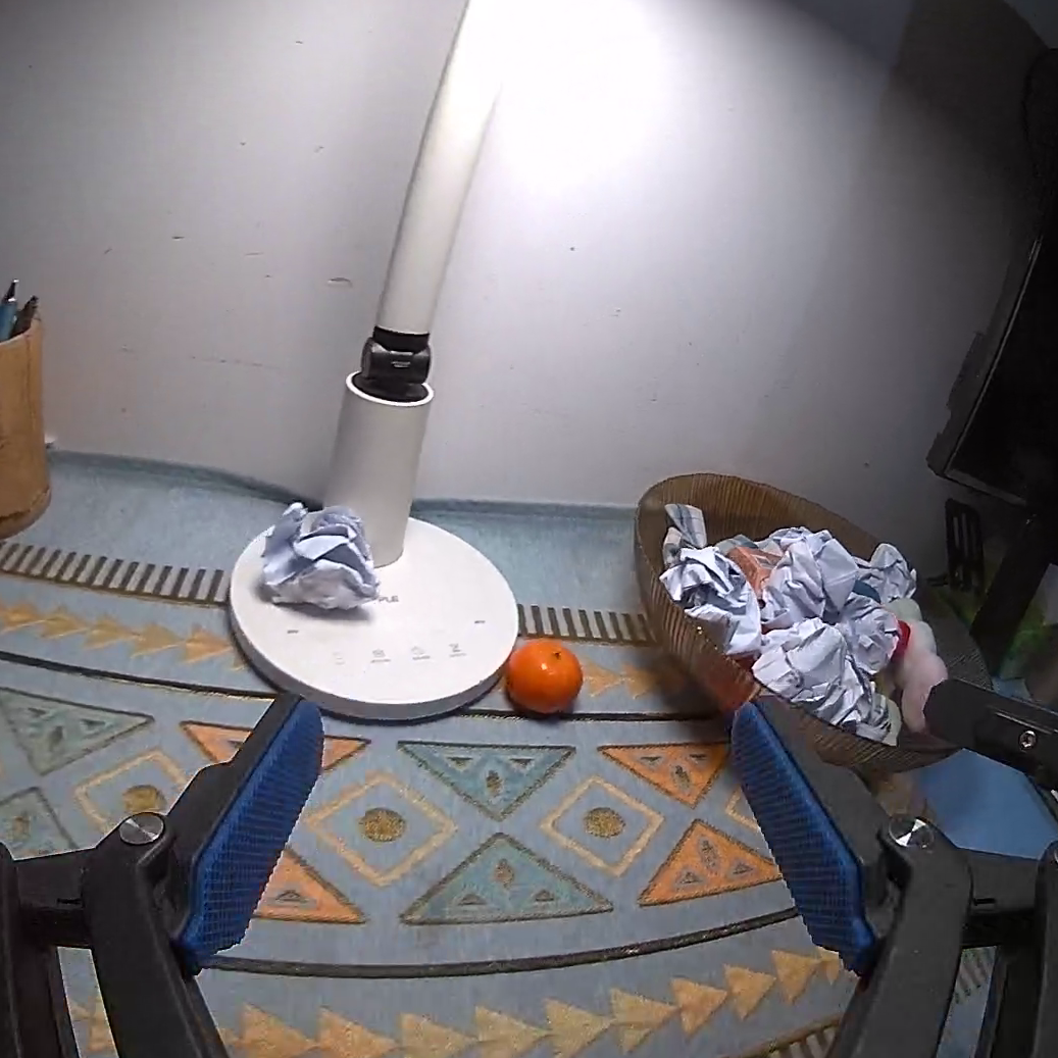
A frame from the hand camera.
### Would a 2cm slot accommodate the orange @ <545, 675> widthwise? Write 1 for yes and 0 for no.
0

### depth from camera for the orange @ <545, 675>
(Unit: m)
0.298m or so.

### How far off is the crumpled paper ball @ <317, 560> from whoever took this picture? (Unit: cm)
28.2cm or so.

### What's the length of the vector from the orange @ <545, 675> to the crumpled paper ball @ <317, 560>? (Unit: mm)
I'd say 121mm.

